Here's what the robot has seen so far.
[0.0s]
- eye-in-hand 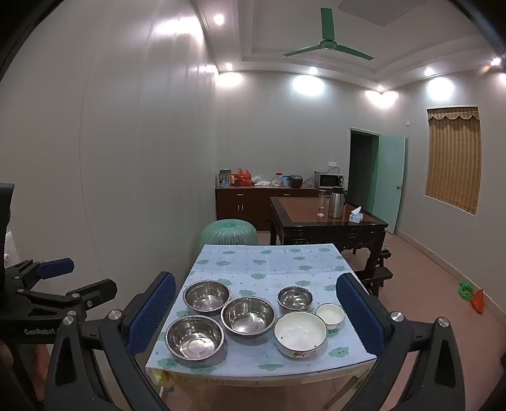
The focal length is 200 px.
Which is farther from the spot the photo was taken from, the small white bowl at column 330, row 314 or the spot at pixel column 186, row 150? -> the spot at pixel column 186, row 150
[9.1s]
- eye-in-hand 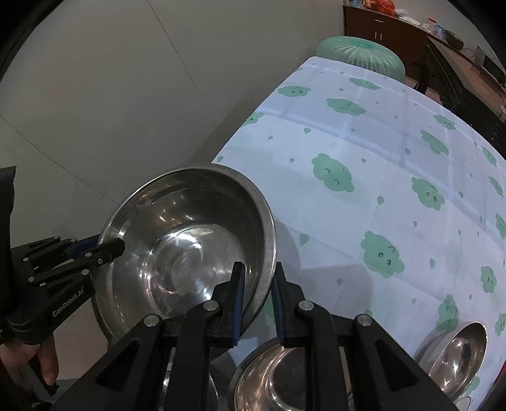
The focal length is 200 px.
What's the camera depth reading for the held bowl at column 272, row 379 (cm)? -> roughly 17 centimeters
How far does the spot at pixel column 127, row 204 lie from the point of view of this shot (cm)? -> roughly 17 centimeters
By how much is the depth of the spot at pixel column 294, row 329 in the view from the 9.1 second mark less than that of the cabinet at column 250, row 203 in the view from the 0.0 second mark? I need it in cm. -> 318 centimeters
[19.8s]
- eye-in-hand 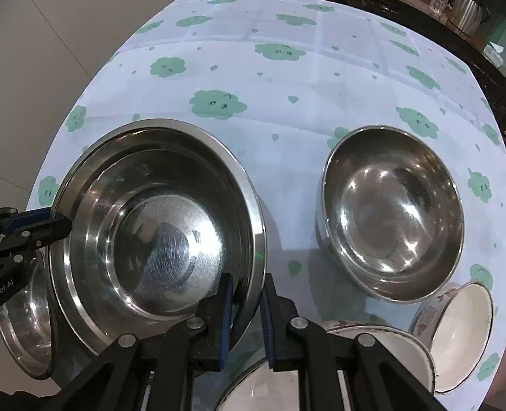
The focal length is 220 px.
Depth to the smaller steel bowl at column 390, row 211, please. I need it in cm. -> roughly 15 centimeters
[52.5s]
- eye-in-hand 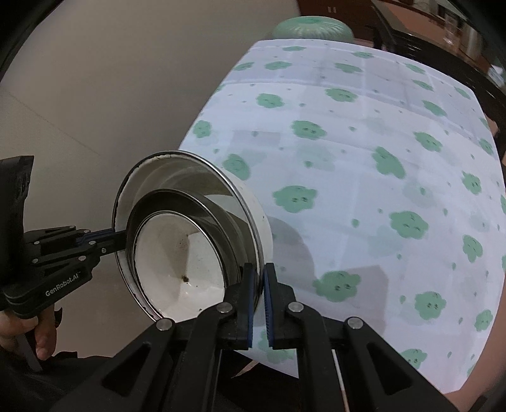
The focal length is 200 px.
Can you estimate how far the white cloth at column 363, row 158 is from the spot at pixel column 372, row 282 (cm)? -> roughly 20 centimeters
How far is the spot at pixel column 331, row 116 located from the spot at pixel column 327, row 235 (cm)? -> roughly 22 centimeters
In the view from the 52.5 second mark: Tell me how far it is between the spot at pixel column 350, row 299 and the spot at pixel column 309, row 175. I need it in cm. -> roughly 20 centimeters
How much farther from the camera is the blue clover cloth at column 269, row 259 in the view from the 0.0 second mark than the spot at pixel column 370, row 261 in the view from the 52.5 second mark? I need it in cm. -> 77 centimeters
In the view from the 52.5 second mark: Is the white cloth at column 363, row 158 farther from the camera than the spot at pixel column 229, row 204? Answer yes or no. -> yes
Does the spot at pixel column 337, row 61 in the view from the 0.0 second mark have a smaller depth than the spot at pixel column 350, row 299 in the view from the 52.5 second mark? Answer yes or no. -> no
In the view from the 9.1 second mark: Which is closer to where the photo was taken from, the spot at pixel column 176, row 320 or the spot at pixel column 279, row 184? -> the spot at pixel column 176, row 320
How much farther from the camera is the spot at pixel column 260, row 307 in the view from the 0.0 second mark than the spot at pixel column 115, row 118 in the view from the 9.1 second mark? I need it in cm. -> 32 centimeters
